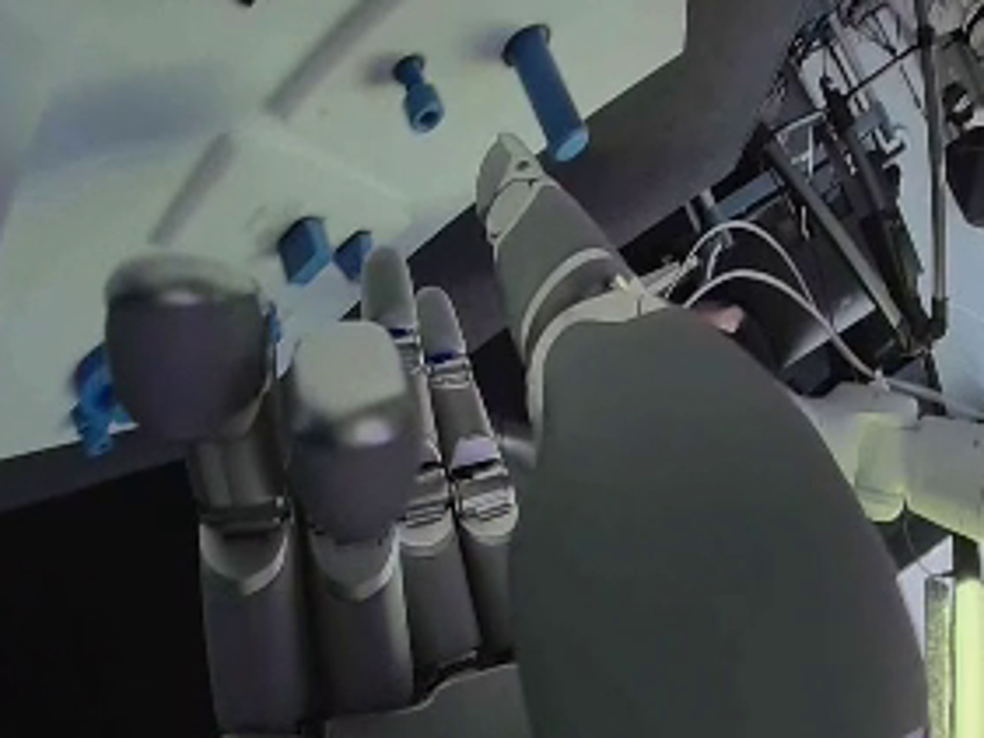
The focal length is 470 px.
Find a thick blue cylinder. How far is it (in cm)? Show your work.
Pixel: (527, 54)
Edge pixels: (522, 33), (569, 154)
Span in the image = sqrt((569 - 522)**2 + (154 - 33)**2) = 130 px
Physical span ~ 4.5 cm
Depth = focal length * physical span / span in the image = 470 * 4.5 / 130 = 16.3 cm
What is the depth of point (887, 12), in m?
2.104
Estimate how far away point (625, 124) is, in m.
0.315
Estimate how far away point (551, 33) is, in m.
0.179
